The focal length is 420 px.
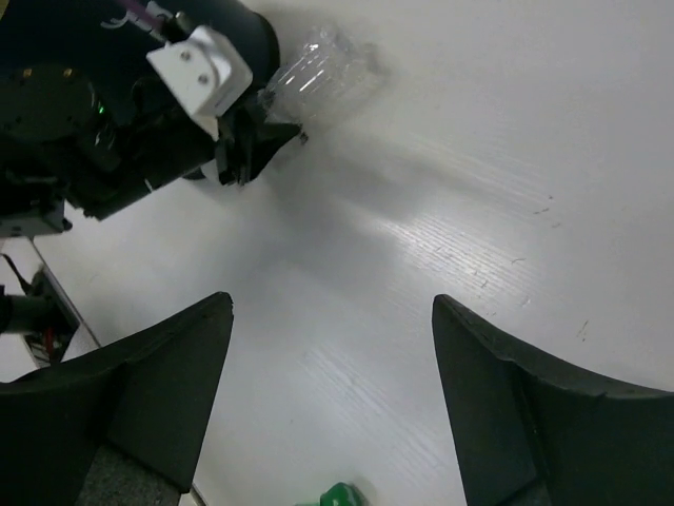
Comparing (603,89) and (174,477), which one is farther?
(603,89)

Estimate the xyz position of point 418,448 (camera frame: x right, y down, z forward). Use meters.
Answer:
(0.055, 0.151, 0.313)

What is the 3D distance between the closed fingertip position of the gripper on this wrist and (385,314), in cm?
20.7

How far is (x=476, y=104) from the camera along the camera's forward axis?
33.9 cm

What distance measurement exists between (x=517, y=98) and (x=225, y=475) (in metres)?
0.440

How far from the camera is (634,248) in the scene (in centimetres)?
26.2

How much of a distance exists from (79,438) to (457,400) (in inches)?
3.50

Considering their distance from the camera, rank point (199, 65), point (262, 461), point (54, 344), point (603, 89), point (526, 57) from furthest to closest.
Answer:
point (54, 344) → point (262, 461) → point (526, 57) → point (603, 89) → point (199, 65)

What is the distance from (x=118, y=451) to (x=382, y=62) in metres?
0.398

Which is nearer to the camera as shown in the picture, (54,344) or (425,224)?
(425,224)

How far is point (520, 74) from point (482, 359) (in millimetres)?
302

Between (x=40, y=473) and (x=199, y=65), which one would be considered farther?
(x=199, y=65)

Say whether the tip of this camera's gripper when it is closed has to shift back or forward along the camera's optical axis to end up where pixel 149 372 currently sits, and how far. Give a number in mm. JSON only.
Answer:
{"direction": "back", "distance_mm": 61}

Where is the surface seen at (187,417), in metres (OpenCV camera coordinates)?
(-0.042, 0.045, 0.110)

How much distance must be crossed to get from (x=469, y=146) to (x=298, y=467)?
1.034 ft

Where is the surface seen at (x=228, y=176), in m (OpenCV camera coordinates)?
(-0.109, -0.068, 0.381)

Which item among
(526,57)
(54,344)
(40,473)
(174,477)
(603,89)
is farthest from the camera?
(54,344)

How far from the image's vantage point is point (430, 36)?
37.6 cm

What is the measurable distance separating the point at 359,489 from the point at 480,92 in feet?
1.114

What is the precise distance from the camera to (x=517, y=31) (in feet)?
1.086

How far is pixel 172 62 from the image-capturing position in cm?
26.3

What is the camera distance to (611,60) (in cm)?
28.9

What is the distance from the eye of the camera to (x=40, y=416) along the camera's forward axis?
0.058 meters

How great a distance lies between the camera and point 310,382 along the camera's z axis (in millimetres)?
378

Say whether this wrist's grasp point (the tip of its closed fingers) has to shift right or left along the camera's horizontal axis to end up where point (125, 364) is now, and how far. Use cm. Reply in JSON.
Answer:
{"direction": "left", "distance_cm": 3.9}

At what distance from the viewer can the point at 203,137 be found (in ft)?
1.079

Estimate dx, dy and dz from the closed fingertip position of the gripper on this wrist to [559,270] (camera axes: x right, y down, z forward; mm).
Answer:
(153, -5, 134)
